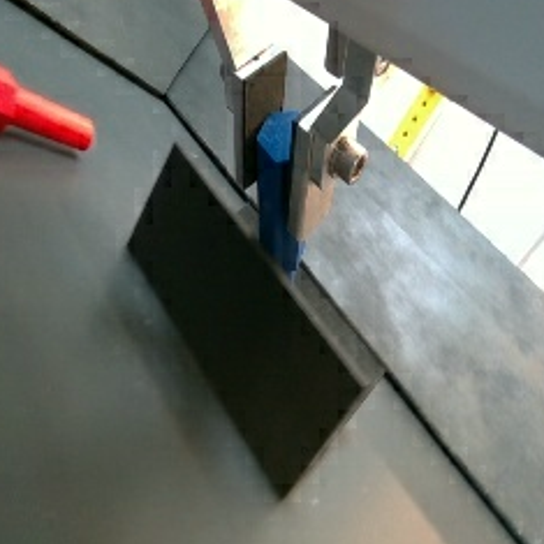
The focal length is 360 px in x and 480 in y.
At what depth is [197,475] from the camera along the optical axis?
0.397 ft

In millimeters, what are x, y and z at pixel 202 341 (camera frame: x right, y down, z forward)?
(-31, 23, 161)

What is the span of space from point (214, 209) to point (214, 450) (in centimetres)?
7.5

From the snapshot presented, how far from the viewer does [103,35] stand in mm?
397

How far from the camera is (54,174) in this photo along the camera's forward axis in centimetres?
18.0

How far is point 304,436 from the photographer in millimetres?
138

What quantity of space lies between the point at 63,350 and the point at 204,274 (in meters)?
0.063

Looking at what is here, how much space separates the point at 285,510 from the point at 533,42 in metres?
0.131

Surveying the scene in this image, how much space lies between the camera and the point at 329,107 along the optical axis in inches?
4.22

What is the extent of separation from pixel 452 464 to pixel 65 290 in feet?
1.053

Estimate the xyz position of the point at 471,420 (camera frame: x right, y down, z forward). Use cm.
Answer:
(17.9, 10.0, 33.3)

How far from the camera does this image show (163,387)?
0.447 ft

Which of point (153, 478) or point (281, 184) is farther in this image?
point (281, 184)

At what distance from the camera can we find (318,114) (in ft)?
0.366

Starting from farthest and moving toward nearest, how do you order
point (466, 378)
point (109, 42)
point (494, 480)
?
point (109, 42) > point (466, 378) > point (494, 480)

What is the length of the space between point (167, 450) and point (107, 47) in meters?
0.402

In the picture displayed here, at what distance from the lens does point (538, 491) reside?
0.312 metres

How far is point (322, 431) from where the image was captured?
135 millimetres

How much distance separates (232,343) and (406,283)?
11.23 inches

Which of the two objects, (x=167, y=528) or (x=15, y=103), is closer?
(x=167, y=528)

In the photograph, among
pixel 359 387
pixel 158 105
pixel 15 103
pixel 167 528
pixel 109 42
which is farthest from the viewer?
pixel 158 105

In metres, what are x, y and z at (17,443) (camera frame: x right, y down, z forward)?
(-0.064, 0.032, 0.088)

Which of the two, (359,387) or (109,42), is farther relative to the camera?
(109,42)
